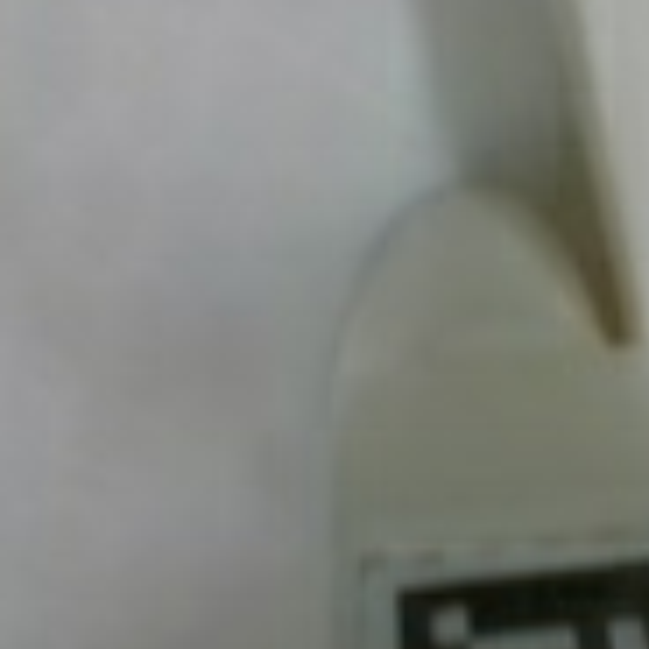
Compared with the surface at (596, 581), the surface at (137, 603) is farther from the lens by 5.5 cm.
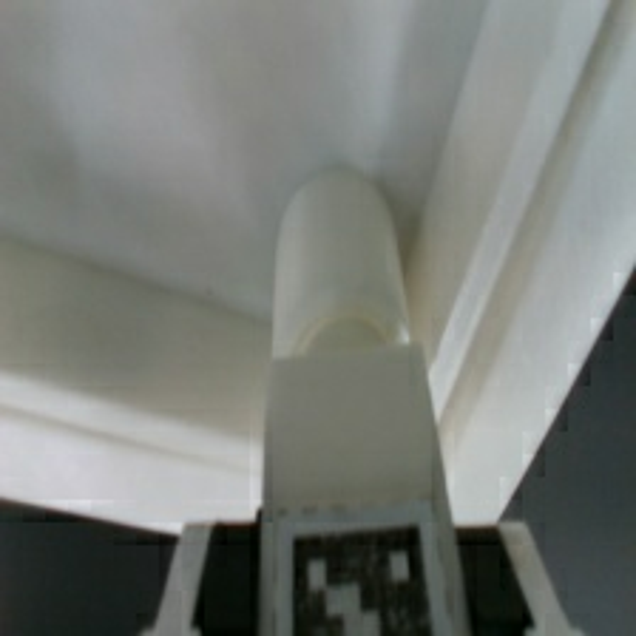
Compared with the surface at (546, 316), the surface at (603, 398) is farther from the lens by 5.6 cm.
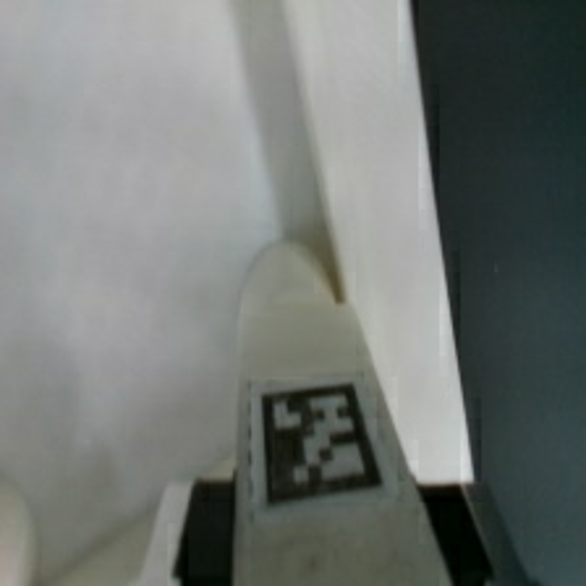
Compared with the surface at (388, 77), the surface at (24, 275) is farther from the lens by 2.7 cm.
